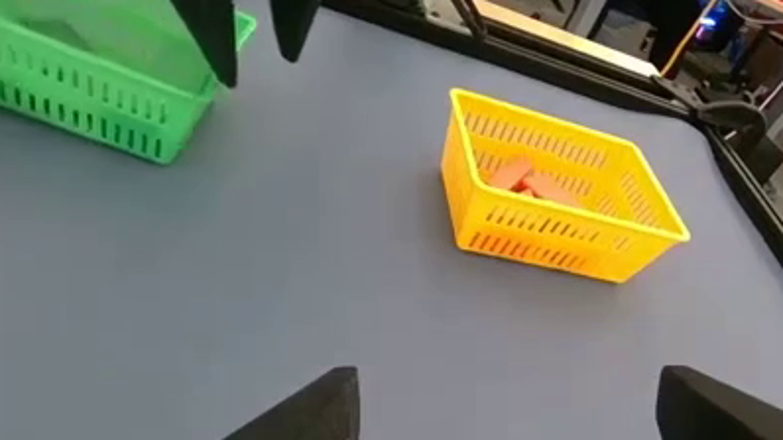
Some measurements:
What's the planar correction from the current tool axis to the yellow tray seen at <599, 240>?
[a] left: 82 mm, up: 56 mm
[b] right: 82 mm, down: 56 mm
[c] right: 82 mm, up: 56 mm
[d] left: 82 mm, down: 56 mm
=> [b]
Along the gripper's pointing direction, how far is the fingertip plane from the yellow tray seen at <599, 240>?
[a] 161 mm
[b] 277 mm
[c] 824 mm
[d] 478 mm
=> [b]
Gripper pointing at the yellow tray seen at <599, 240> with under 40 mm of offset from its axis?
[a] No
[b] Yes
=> [a]
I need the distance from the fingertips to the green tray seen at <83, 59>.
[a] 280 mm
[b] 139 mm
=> [a]
